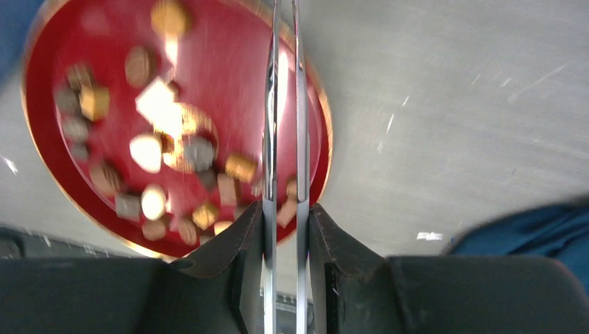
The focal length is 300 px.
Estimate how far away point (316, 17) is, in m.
0.256
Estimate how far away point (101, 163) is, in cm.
33.4
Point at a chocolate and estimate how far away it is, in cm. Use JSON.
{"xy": [105, 177], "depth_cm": 31.9}
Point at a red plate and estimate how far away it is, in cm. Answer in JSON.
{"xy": [89, 30], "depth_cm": 27.2}
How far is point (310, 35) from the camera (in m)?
0.263
